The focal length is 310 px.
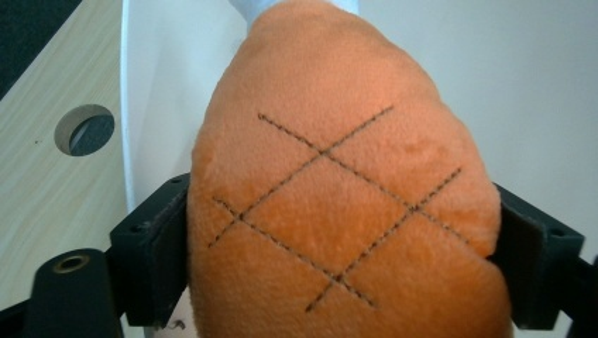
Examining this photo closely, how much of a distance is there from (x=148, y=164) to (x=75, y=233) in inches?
7.62

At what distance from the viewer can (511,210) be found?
71mm

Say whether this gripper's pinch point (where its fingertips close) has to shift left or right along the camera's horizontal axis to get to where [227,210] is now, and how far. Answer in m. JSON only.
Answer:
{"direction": "left", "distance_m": 0.025}

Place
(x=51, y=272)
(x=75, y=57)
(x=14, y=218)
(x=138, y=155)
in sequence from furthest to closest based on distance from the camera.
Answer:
(x=75, y=57), (x=14, y=218), (x=138, y=155), (x=51, y=272)

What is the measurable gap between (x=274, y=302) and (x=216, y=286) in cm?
1.4

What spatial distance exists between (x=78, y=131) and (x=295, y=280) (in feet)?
0.966

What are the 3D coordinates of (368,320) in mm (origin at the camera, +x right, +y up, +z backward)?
(13, -29, -58)

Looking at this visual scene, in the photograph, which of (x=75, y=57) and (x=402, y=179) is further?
(x=75, y=57)

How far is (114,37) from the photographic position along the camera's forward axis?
28.9cm

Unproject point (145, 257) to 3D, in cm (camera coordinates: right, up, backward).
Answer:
(-3.2, -1.8, -6.3)

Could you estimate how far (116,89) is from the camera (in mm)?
270

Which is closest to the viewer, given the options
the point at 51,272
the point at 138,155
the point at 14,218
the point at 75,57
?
the point at 51,272

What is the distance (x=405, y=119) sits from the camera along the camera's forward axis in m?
0.063

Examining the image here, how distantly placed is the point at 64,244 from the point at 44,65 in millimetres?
170

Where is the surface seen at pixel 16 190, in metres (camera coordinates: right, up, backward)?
(-0.221, -0.017, -0.237)

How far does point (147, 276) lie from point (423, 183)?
6.0 cm

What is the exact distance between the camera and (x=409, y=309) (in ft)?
0.188

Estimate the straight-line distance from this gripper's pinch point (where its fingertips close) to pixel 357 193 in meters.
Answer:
0.053

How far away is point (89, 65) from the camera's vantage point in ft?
0.910

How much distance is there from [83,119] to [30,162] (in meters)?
0.054

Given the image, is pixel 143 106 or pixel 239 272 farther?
pixel 143 106

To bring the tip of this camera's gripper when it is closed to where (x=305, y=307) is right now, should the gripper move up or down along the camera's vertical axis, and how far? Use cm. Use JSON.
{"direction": "down", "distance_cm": 2.0}

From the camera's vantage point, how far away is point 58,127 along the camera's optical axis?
0.847 ft

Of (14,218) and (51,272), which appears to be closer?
(51,272)

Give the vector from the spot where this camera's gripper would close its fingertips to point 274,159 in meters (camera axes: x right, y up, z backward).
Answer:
(-0.015, 0.009, 0.049)

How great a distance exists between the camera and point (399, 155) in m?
0.061

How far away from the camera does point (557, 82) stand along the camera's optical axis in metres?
0.230
